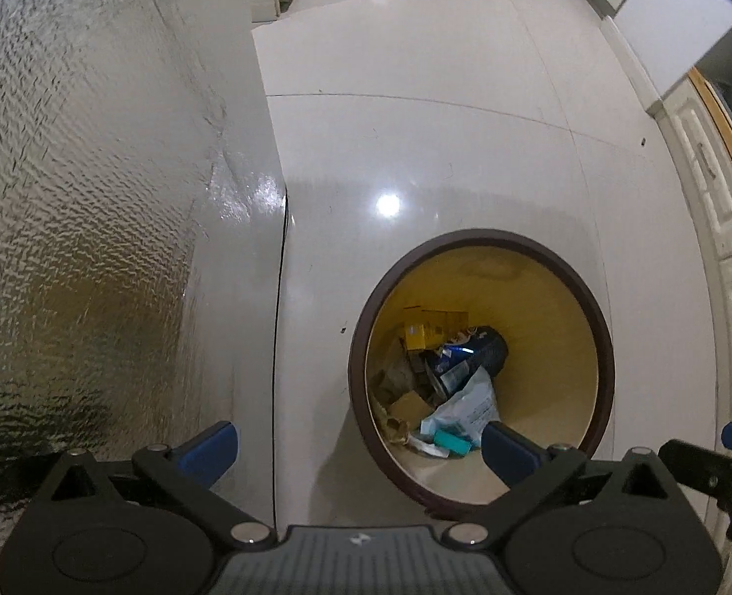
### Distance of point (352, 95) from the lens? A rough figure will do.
I'd say 66 cm.

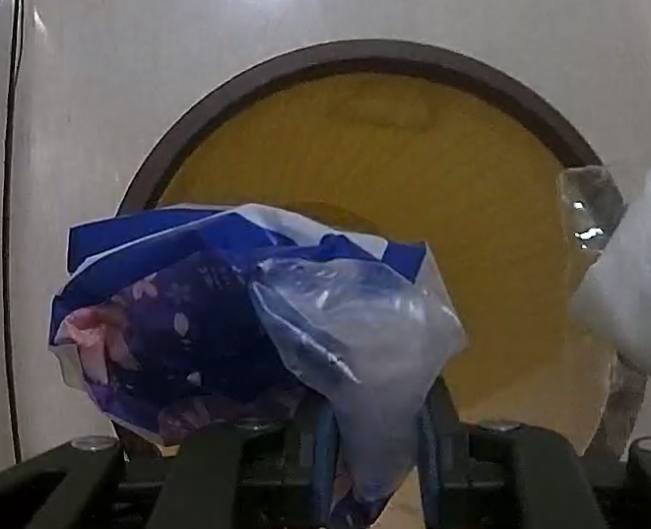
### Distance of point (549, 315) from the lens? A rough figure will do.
I'd say 41 cm.

